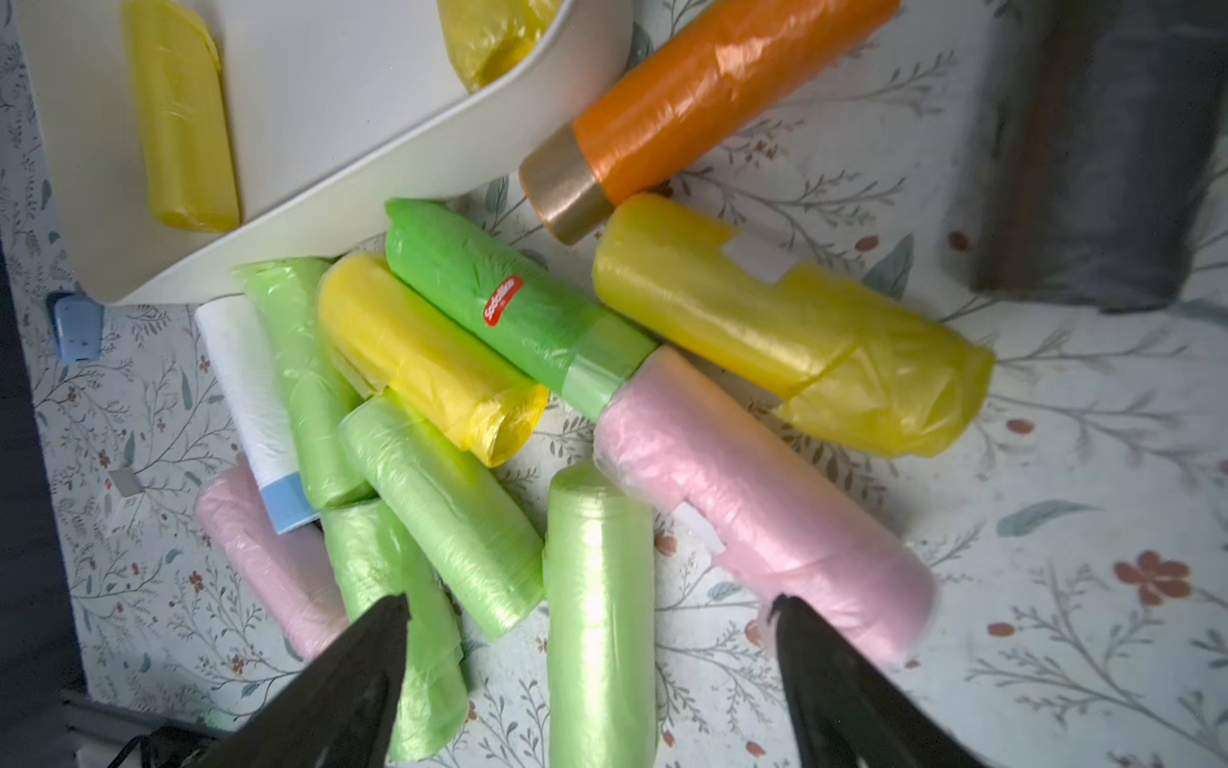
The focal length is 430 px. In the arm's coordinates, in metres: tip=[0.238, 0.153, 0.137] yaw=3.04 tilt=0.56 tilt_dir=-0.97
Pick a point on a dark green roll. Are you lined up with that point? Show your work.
Dark green roll: at (453, 265)
Where the gripper would land: (675, 502)
Gap right in the image ≈ -0.107 m
Gap up in the image ≈ 0.096 m
Image right, in the arm's axes = (cos(yaw), sin(yaw)) = (cos(3.04), sin(3.04)) = (-0.995, 0.101)
Image up, in the arm's axes = (-sin(yaw), cos(yaw)) = (-0.101, -0.995)
Move = gap right × image right + gap up × image up = -0.107 × (-0.995, 0.101) + 0.096 × (-0.101, -0.995) = (0.097, -0.106) m
Target = tip + move = (0.238, 0.153) + (0.097, -0.106) = (0.335, 0.047) m
Length of the move = √(0.097² + (-0.106)²) = 0.144 m
Lined up (within 0.02 m)? 0.144 ≥ 0.02, so no
